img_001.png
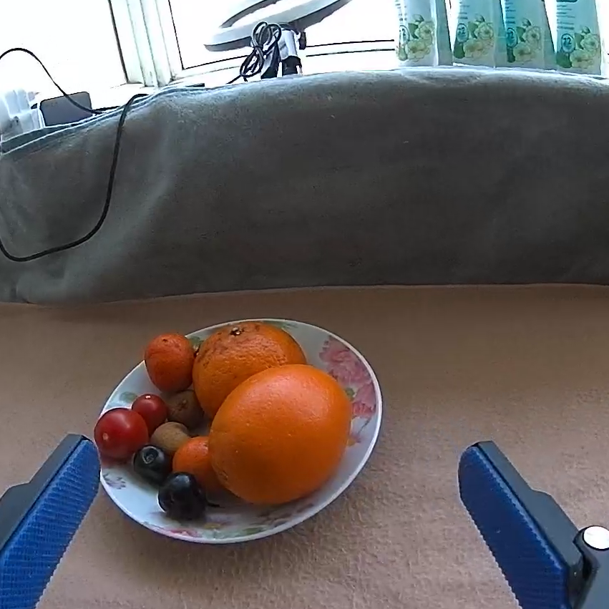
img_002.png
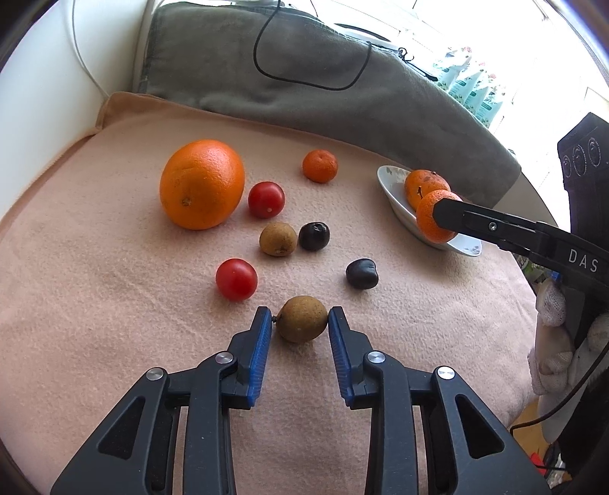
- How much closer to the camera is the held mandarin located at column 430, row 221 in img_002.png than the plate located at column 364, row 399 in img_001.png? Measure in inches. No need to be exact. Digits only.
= 5
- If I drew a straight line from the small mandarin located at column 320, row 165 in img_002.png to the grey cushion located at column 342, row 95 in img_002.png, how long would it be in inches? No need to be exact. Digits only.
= 6
